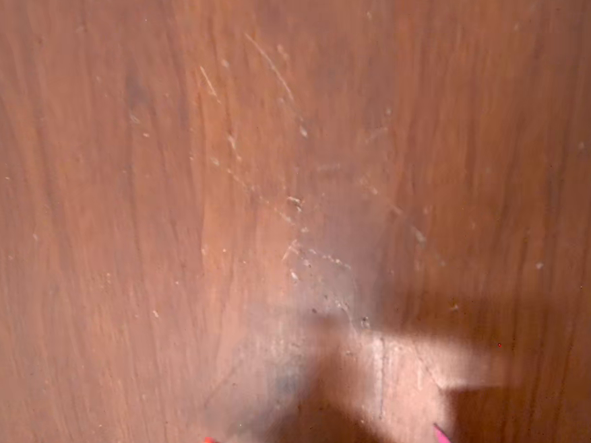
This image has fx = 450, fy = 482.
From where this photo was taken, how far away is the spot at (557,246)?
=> ~3.9 inches
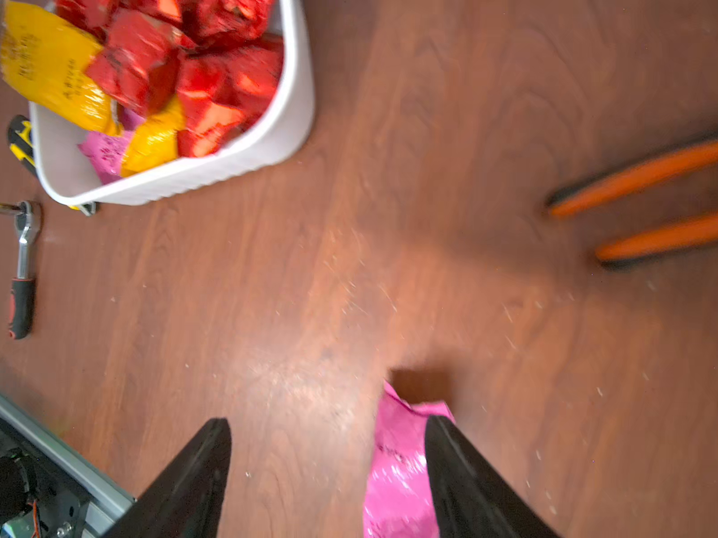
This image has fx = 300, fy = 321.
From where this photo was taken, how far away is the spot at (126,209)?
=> ~11.2 inches
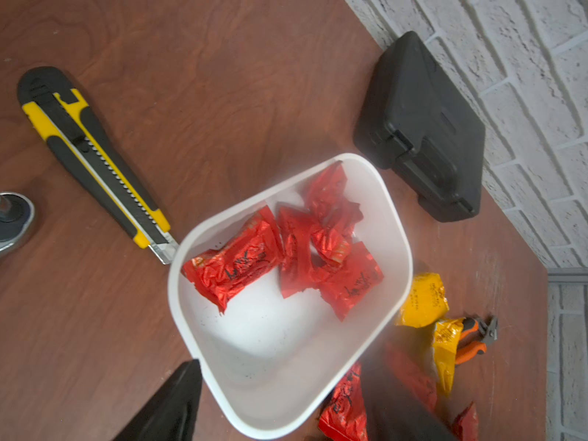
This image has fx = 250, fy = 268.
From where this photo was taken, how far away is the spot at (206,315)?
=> ~8.9 inches
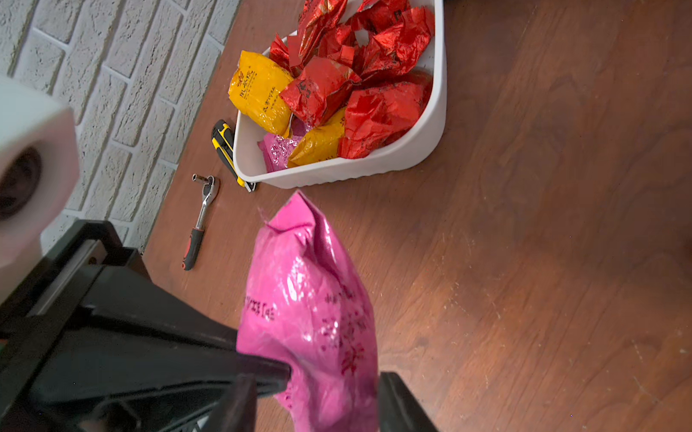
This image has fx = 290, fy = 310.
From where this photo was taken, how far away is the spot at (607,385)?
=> ~7.4 inches
